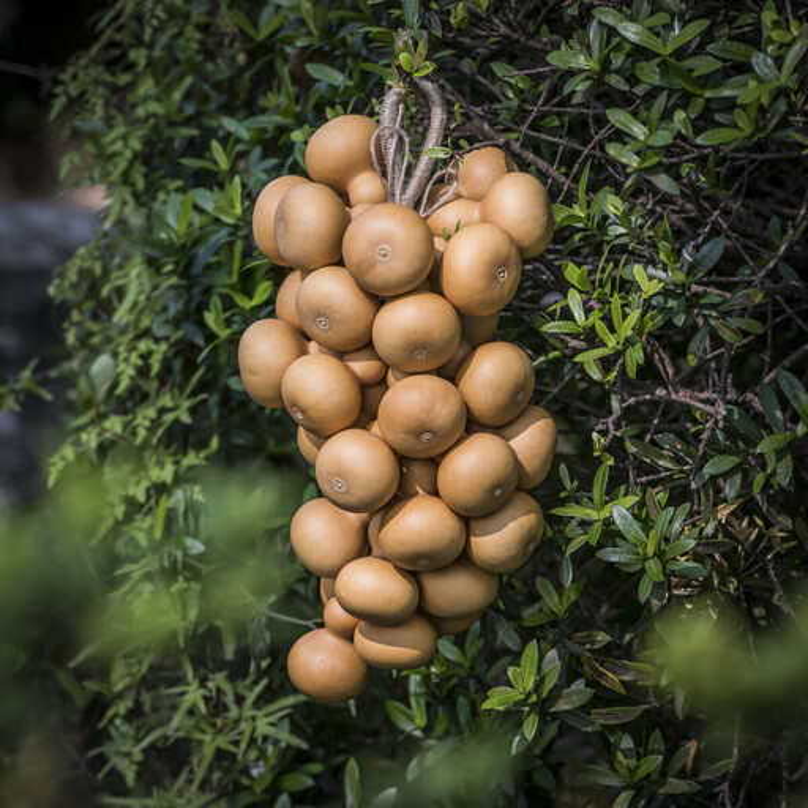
What depth does the camera see the tan colored fruit seen at [480, 270] at?
(1) 3880 millimeters
(2) 1958 millimeters
(3) 988 millimeters
(4) 7691 millimeters
Answer: (3)
Can you tell how far the hanging fruit bunch seen at [400, 384] is from the camera?
(1) 4092 millimeters
(2) 994 millimeters
(3) 2017 millimeters
Answer: (2)
Give me the depth of the spot at [371, 455].
(1) 990 millimeters
(2) 471 millimeters
(3) 224 millimeters
Answer: (1)
How far back from the lens is the spot at [543, 679]?
(1) 259 millimeters
(2) 541 millimeters
(3) 2366 millimeters
(4) 1132 millimeters
Answer: (4)
I'd like the distance from the camera to the spot at [392, 319].
(1) 645 millimeters
(2) 1496 millimeters
(3) 982 millimeters
Answer: (3)
